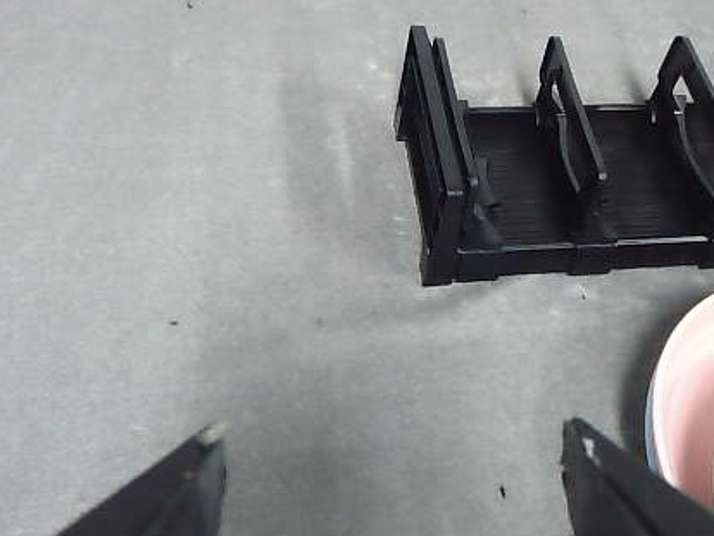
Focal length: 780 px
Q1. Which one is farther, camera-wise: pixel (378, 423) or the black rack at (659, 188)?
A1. The black rack at (659, 188) is further.

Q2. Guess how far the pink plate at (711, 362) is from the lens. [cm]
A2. 40.3 centimetres from the camera.

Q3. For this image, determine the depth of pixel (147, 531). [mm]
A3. Pixel (147, 531) sits about 93 millimetres away.

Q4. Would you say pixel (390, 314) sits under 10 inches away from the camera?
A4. nope

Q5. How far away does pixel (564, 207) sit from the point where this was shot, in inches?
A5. The camera is 17.4 inches from pixel (564, 207).

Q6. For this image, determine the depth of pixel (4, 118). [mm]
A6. Its depth is about 465 millimetres.

